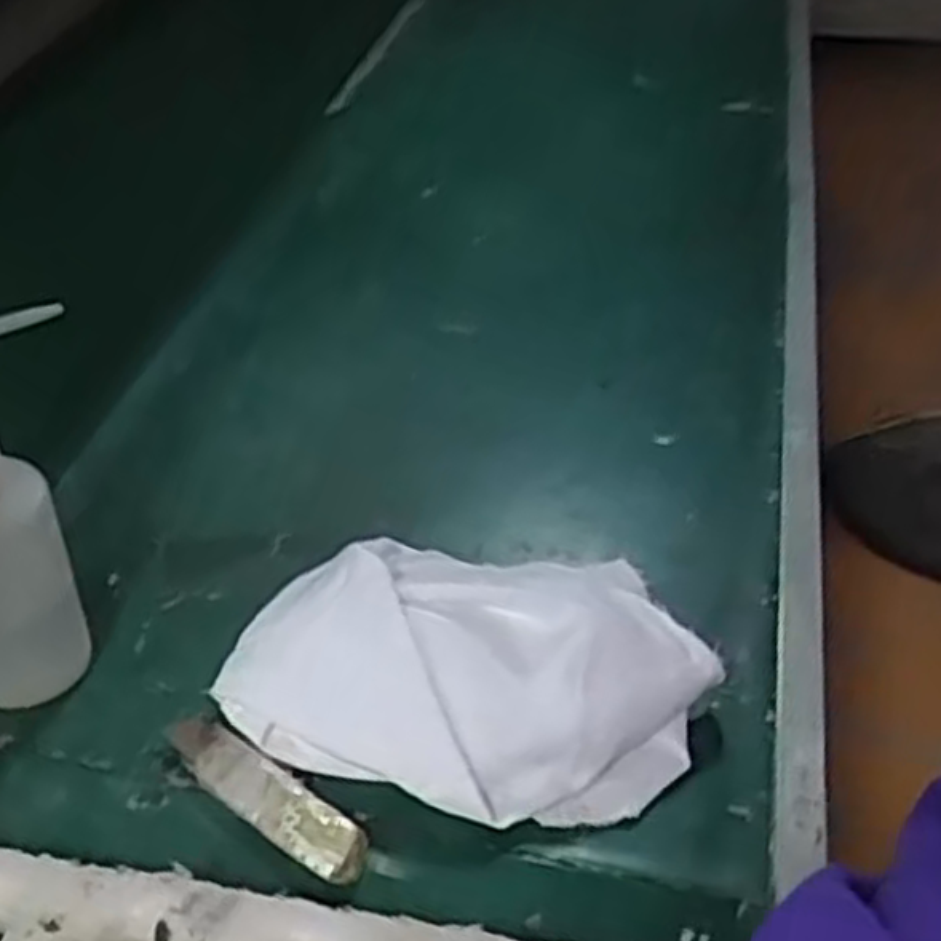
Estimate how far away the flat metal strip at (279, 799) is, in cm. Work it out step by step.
Endpoints: (172, 725), (362, 870)
True size ≈ 10.2 cm
Size in the image = √((362 − 172)² + (870 − 725)²) = 239 px
Focal length ≈ 1140 px
Distance from the camera = focal length × true size ÷ size in the image = 1140 × 10.2 ÷ 239 = 48.7 cm
